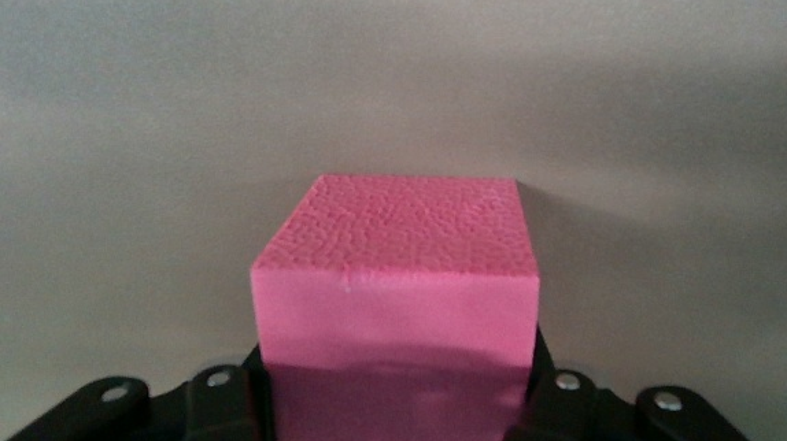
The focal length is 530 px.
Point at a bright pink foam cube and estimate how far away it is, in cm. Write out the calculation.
Location: (398, 282)
Opposite edges: (257, 321), (535, 321)
Size in pixels = 535 - 257 = 278 px
Actual size ~ 6.0 cm
Depth = focal length * actual size / size in pixels = 530 * 6.0 / 278 = 11.4 cm
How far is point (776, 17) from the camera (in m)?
0.143
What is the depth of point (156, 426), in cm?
10.4
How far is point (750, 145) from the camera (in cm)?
15.5
